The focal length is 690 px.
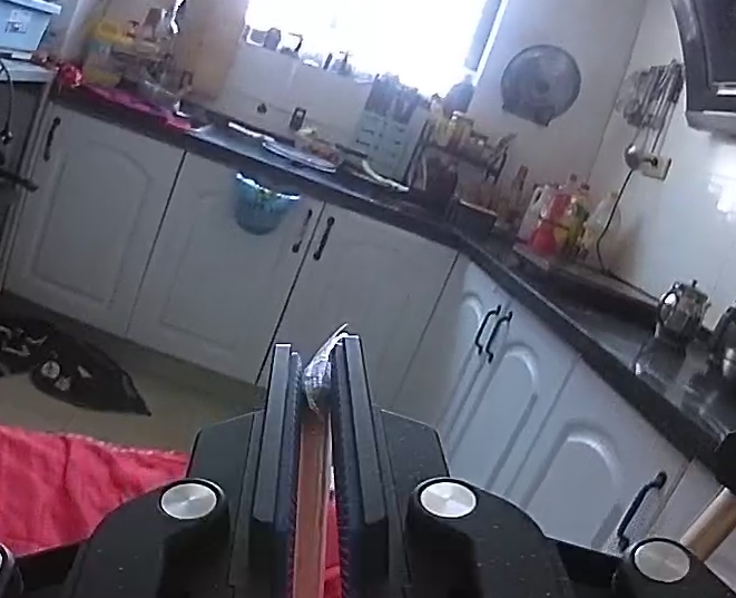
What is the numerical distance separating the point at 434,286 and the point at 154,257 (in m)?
0.80

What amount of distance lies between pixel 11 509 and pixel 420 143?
2.10 meters

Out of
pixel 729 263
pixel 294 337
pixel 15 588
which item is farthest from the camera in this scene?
pixel 294 337

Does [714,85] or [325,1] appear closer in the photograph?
[714,85]

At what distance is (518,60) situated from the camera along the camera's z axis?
2346 mm

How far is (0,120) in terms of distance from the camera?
1.68 m

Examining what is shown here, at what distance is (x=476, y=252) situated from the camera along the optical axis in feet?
5.92

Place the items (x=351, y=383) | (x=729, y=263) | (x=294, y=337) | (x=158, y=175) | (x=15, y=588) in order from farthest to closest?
(x=294, y=337), (x=158, y=175), (x=729, y=263), (x=351, y=383), (x=15, y=588)

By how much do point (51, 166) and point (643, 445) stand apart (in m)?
1.62

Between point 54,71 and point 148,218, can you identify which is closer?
point 54,71

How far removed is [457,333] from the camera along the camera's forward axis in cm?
179.4

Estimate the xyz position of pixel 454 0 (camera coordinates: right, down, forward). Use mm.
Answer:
(340, -1097, 2375)

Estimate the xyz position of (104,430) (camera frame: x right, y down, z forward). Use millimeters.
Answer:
(-642, 339, 1594)

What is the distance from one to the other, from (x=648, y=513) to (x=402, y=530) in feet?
2.96

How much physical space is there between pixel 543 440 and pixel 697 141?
1.19 meters

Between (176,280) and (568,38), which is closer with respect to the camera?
(176,280)

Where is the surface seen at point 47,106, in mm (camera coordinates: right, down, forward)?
(-879, -515, 1688)

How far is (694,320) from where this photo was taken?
1405mm

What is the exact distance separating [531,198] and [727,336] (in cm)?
117.4

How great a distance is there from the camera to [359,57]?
236.5 centimetres

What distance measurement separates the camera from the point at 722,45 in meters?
1.56

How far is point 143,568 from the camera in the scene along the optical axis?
6.7cm

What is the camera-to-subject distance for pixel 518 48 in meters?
2.36
